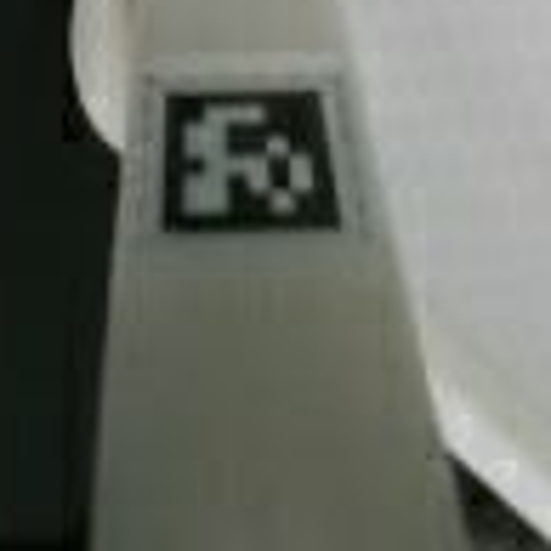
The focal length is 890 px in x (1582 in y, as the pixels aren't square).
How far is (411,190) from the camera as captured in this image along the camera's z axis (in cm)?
21.1

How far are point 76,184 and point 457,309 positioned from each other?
0.301 feet

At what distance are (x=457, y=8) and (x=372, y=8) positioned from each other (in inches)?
0.75

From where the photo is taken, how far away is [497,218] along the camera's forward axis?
0.214m

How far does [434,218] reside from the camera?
21.3 centimetres

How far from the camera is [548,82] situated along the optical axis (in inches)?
8.16

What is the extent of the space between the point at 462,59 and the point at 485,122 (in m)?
0.010

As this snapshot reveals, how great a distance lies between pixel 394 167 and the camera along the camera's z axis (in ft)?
0.688

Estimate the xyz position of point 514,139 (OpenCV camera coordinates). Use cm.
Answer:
(5.4, -1.8, 21.0)

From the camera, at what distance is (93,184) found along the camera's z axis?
210 millimetres

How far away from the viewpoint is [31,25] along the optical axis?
0.657 feet

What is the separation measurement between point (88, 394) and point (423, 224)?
0.084 meters

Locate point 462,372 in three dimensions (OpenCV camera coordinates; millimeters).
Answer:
(42, 12, 206)

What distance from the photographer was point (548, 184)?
0.212m

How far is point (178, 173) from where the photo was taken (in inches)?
3.66

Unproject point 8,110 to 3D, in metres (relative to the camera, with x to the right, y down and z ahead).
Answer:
(-0.062, -0.021, 0.204)
